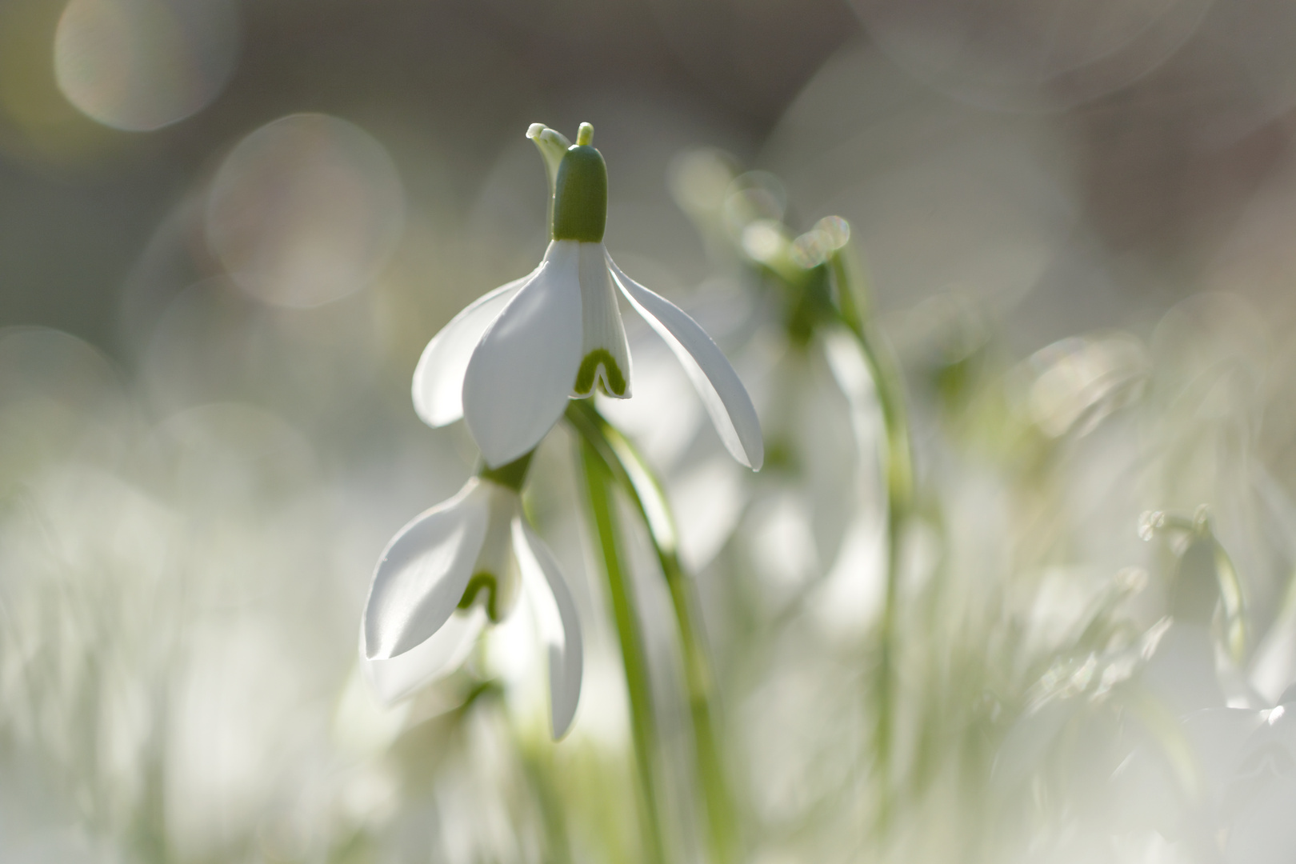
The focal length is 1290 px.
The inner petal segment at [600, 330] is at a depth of 9.5 cm.
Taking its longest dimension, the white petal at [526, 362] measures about 1.6 cm.
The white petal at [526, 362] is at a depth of 8.7 cm.
